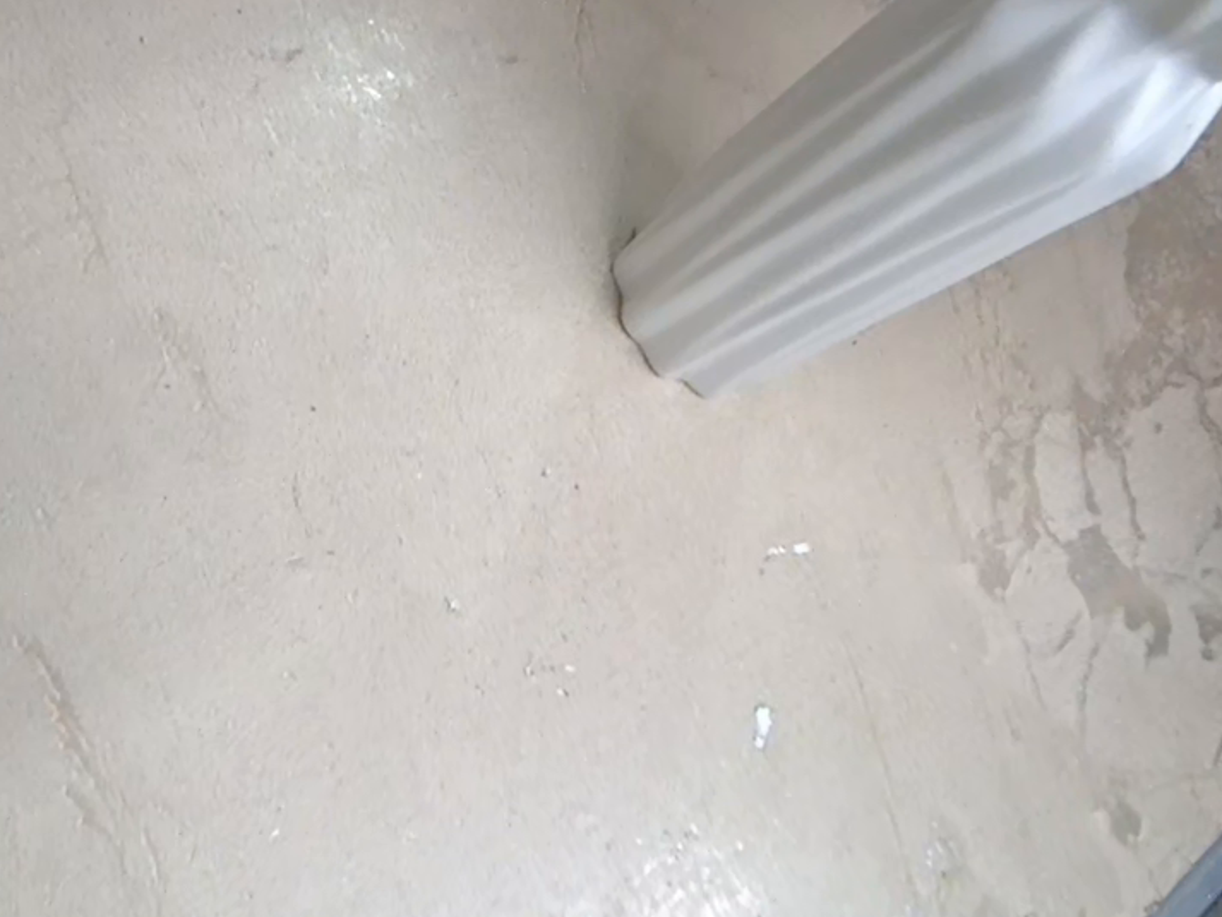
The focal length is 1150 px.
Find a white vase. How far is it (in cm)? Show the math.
Pixel: (1051, 69)
Edges: (892, 6), (1047, 234)
Size in the image = sqrt((1047 - 892)^2 + (234 - 6)^2) = 276 px
True size ≈ 5.4 cm
Distance from the camera = focal length * true size / size in the image = 1150 * 5.4 / 276 = 22.5 cm
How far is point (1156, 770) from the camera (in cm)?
37.3
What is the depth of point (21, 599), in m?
0.261
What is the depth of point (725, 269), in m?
0.299
